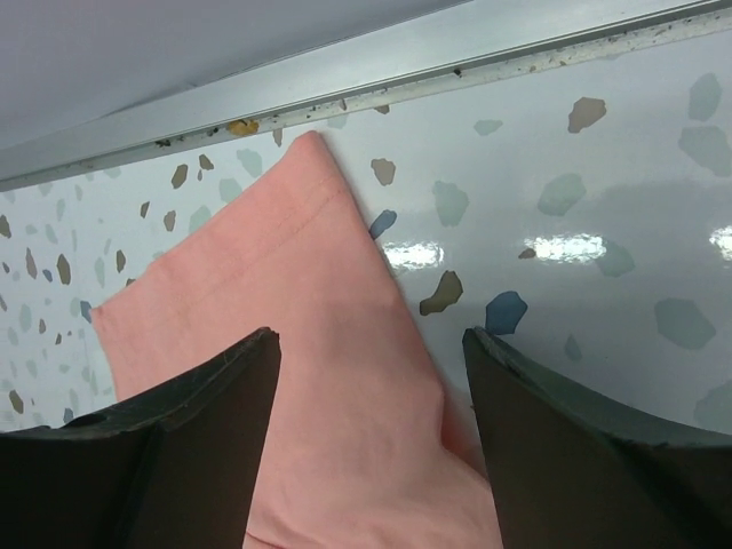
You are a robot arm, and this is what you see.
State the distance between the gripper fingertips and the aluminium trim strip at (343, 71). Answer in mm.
about 99mm
